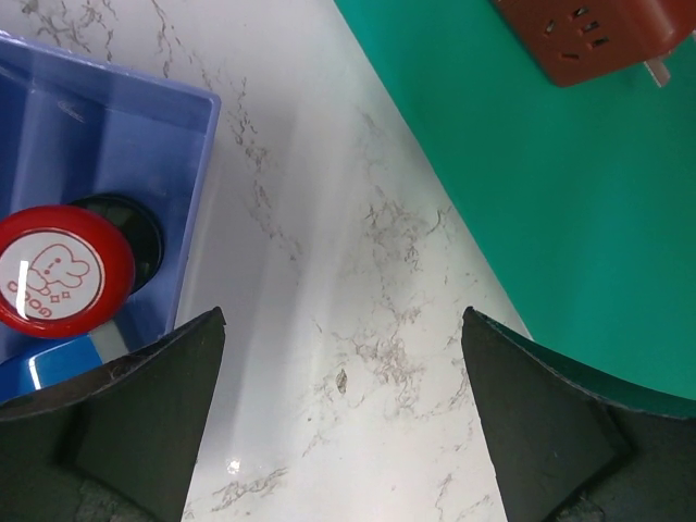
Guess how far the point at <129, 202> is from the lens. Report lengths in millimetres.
approx. 172 mm
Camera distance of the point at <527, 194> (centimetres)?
approx. 18.9 cm
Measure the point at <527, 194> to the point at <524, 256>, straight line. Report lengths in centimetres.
approx. 2.8 cm
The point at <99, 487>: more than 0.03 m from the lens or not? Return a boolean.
true
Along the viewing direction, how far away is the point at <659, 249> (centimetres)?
approx. 20.6 cm
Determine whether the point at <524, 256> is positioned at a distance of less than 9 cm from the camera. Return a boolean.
false
